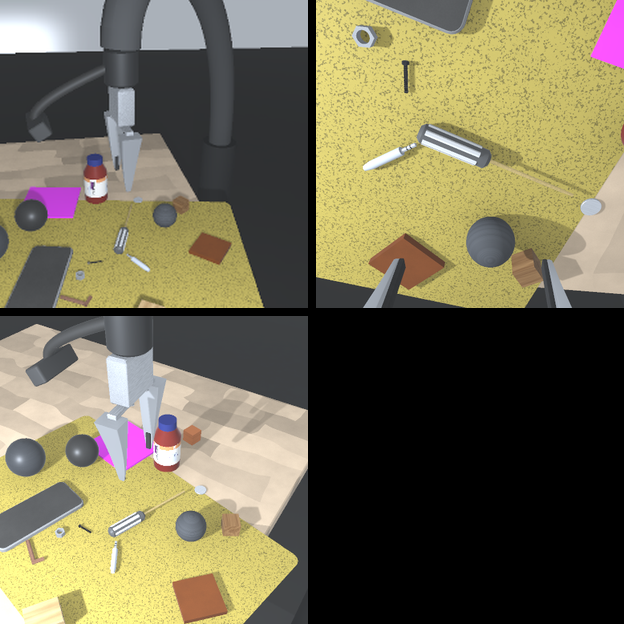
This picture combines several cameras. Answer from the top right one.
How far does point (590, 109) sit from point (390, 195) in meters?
0.189

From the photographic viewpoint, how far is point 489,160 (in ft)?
0.751

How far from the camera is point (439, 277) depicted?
323 millimetres

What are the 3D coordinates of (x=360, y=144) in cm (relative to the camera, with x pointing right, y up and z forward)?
(-9.0, 0.8, 24.6)

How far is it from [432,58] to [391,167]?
101mm

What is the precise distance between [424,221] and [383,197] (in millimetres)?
45

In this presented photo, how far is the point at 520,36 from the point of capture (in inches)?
7.69

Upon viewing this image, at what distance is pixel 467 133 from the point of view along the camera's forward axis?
0.234m

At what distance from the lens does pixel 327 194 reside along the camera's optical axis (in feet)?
0.900

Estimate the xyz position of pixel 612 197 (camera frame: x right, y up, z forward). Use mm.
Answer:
(131, -41, 255)

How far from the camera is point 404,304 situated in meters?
1.398

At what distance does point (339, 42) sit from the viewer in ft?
0.681

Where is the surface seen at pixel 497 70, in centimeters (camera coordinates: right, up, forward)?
(2.0, 6.0, 20.8)

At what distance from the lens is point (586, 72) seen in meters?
0.203

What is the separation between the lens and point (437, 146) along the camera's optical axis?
22.3cm

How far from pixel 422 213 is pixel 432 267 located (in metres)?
0.068
